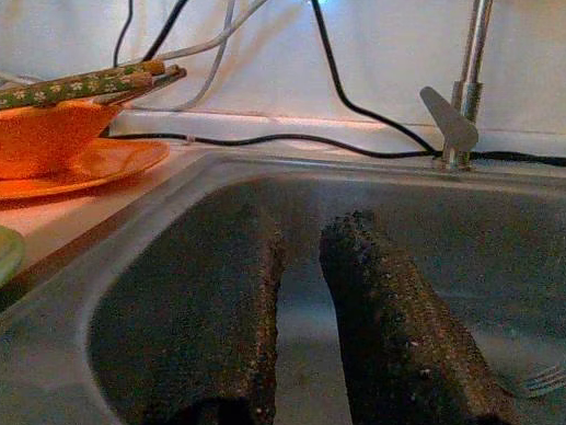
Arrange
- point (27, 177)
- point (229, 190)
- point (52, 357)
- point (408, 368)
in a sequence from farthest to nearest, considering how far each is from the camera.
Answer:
point (229, 190) > point (27, 177) > point (52, 357) > point (408, 368)

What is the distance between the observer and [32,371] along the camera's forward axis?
13.2cm

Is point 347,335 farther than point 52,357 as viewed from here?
No

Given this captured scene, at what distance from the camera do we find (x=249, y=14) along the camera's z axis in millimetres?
429

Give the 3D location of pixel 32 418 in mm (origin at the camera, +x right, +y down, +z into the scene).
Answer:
(-64, 52, 112)

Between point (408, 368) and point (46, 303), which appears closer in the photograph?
point (408, 368)

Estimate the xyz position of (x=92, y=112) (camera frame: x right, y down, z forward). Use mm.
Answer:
(-141, -74, 320)

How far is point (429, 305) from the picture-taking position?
70 millimetres

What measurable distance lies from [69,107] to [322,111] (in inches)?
11.11

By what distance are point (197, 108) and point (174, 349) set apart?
1.595 feet

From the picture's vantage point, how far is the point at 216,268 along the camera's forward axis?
75 millimetres

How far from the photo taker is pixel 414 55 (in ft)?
1.540

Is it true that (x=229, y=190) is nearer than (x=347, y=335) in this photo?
No

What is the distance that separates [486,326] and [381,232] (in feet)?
1.330

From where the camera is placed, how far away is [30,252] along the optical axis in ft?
0.711

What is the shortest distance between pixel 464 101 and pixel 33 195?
1.263 ft

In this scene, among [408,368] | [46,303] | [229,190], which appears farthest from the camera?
[229,190]

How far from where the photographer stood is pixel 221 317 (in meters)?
0.065

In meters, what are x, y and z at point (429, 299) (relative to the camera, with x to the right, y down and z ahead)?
(0.023, 0.014, 0.071)

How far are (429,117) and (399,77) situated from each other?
2.23 inches

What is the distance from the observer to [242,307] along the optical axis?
67 millimetres

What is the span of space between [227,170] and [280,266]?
340 mm

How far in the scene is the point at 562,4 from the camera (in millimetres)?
443
